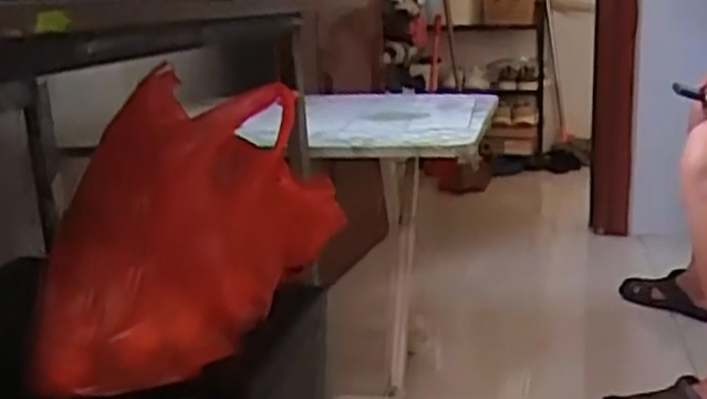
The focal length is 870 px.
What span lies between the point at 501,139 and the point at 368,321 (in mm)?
1254

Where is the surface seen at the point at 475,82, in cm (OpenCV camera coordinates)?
(40.3, -38.6, 287.2)

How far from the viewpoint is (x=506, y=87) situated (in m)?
2.76

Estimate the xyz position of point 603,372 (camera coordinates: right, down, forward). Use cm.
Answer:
(57.9, 40.1, 199.4)

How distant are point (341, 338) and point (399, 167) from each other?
0.38 meters

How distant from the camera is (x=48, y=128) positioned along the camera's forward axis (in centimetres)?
121.5

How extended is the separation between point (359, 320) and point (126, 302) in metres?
0.93

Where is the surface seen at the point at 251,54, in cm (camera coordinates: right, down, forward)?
(-13.2, -18.7, 113.8)

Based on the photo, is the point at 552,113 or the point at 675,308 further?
the point at 552,113

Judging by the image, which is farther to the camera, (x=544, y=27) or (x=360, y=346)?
(x=544, y=27)

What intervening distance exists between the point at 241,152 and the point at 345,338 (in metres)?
0.83

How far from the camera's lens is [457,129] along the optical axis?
1242 mm

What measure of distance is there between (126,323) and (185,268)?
2.96 inches

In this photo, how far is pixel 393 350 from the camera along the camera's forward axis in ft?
5.73

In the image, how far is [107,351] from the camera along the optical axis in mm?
819

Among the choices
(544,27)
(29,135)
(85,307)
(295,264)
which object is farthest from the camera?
(544,27)

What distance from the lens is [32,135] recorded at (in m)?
1.21

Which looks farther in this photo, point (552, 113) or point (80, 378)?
point (552, 113)

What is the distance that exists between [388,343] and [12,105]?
0.87 metres

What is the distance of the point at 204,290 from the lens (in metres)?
0.87

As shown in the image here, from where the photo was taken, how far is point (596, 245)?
2201 mm

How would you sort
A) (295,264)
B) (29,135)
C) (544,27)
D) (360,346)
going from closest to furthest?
(295,264) < (29,135) < (360,346) < (544,27)

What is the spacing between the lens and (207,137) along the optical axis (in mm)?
842
